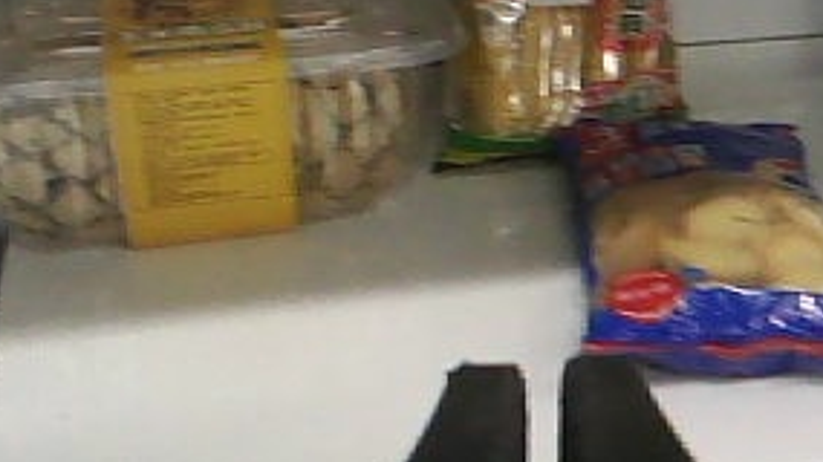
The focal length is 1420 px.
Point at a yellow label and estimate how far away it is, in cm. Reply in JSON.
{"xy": [197, 76], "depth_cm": 58.9}
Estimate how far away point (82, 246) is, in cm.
62.1
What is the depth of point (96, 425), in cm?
50.1
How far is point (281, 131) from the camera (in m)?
0.607
